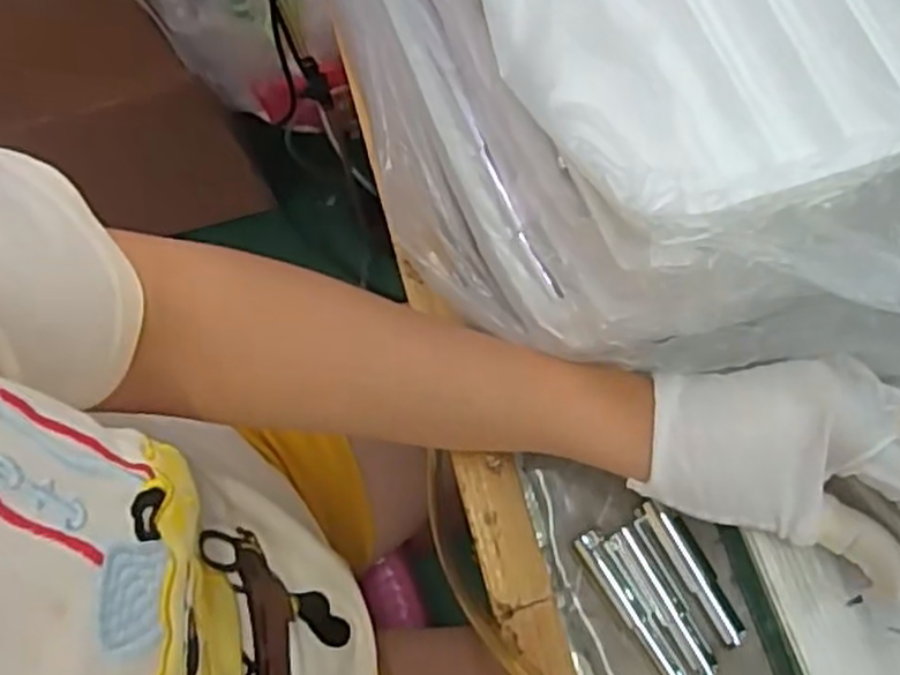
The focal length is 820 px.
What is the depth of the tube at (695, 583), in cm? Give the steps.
Opposite edges: (656, 503), (739, 647)
Real span ≈ 8.2 cm
Span in the image = √((739 − 656)² + (647 − 503)²) = 166 px
Depth = focal length × real span / span in the image = 820 × 8.2 / 166 = 40.5 cm
